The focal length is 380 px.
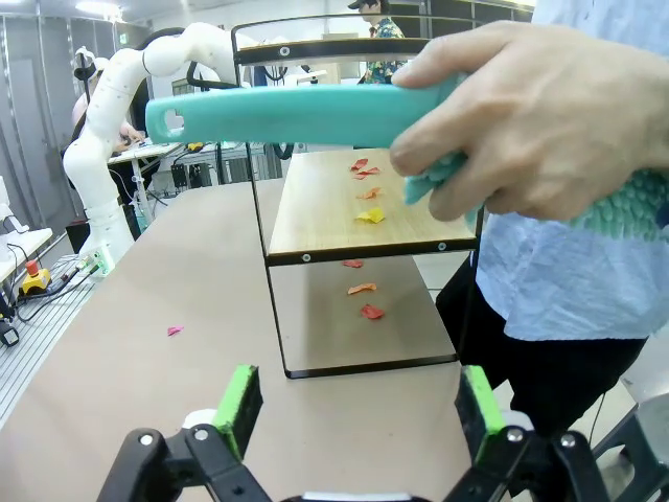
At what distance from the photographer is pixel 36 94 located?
7.946 ft

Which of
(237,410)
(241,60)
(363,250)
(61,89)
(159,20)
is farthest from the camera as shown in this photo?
(159,20)

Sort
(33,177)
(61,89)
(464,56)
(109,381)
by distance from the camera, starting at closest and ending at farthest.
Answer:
(464,56) < (109,381) < (33,177) < (61,89)

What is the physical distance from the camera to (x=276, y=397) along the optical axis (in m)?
0.394

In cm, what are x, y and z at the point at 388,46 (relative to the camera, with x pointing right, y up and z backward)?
(4.2, 16.5, -25.9)

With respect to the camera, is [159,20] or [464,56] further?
[159,20]

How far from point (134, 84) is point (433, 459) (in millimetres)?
1005

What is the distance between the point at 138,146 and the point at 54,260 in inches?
53.69

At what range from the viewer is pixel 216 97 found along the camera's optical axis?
0.170m

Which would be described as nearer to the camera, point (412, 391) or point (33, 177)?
point (412, 391)

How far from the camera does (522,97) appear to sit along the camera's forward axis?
0.125 m

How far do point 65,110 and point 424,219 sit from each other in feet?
13.147

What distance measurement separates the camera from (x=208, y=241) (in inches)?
30.27

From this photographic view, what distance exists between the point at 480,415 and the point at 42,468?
458mm

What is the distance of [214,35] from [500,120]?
944 mm

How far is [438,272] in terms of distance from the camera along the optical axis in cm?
215.7

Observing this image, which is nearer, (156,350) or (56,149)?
(156,350)

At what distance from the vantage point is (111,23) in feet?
10.826

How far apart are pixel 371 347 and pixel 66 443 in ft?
1.299

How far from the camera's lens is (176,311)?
550 millimetres

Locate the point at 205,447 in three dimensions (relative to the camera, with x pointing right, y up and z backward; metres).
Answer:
(-0.034, -0.049, -0.087)

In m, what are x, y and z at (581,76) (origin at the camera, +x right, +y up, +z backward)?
(0.099, 0.073, -0.115)

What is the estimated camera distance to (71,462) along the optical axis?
0.301 meters
